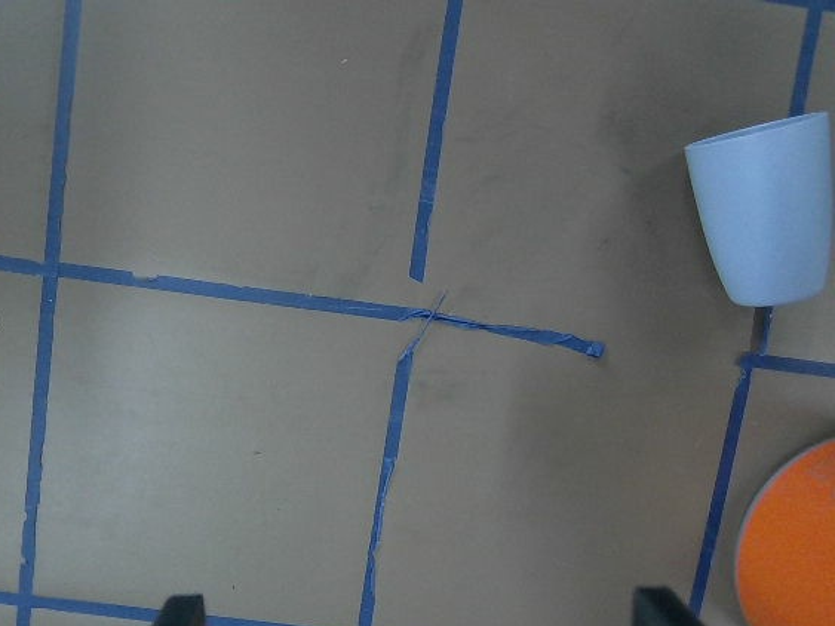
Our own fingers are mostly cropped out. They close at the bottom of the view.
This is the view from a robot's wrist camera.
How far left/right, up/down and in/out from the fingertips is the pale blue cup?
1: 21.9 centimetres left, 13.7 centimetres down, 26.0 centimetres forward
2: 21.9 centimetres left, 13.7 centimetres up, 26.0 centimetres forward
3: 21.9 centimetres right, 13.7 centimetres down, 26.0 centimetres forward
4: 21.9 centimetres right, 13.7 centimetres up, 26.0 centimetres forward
4: 21.9 centimetres right, 13.7 centimetres up, 26.0 centimetres forward
